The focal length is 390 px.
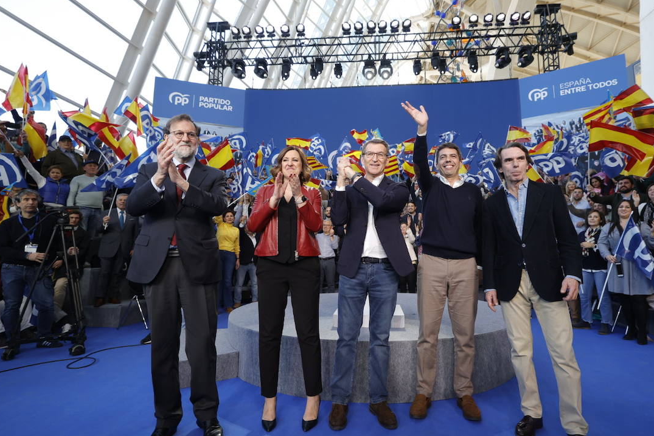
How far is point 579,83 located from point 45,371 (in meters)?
11.9

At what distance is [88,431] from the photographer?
2507 millimetres

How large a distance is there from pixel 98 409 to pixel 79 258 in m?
2.79

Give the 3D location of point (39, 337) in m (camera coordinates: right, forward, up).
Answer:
(-2.99, 4.44, -1.26)

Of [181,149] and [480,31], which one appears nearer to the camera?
[181,149]

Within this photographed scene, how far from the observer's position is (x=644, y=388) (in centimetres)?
282

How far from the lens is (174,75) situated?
12.3 m

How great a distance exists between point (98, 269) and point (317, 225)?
14.4 ft

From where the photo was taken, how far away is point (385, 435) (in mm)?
2310

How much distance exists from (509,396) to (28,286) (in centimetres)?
484

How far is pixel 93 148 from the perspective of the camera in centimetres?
629

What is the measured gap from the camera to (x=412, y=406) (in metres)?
2.53

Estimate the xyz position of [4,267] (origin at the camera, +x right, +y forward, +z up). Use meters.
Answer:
(-3.23, 4.28, -0.49)

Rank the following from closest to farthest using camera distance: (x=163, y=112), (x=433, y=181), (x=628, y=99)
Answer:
(x=433, y=181), (x=628, y=99), (x=163, y=112)

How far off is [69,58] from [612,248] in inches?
389

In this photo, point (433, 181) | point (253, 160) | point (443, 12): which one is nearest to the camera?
point (433, 181)

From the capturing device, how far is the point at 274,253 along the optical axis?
237 centimetres

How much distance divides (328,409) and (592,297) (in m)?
4.07

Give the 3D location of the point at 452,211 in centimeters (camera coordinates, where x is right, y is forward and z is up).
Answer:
(84, 254, 5)

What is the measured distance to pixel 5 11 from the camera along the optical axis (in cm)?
693

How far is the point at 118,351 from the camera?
4240mm

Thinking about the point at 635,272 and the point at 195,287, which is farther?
the point at 635,272

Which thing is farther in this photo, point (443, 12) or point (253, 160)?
point (443, 12)
